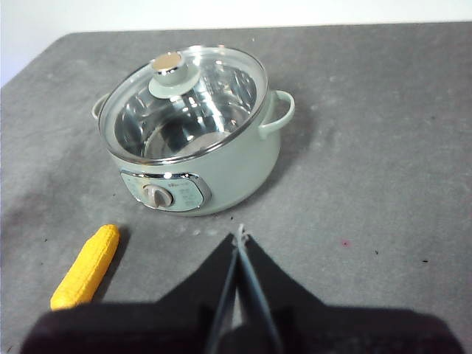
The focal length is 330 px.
Tell me which of the yellow corn near (77,287) and the lid near (189,101) sits nearer to the lens.
A: the lid B: the yellow corn
B
The pot near (189,127) width?
A: 0.109 m B: 0.220 m C: 0.054 m D: 0.447 m
B
Depth to the pot near (189,127), please.
A: 0.561 m B: 0.273 m C: 1.152 m D: 2.367 m
A
